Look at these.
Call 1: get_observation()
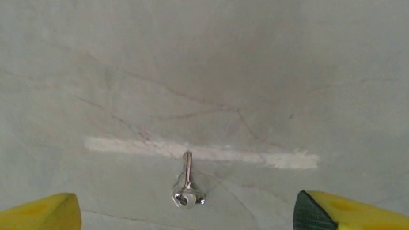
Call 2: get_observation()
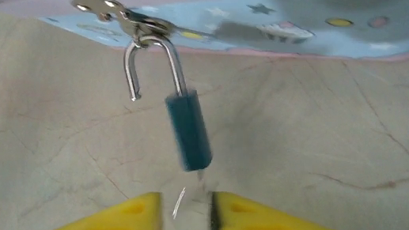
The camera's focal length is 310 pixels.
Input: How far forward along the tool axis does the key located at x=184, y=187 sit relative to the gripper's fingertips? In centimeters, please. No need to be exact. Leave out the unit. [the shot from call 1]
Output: 5
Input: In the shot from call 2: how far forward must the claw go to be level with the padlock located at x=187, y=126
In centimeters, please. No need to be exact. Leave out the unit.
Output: 2
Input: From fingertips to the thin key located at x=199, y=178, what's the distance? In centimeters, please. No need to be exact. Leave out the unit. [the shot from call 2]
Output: 5
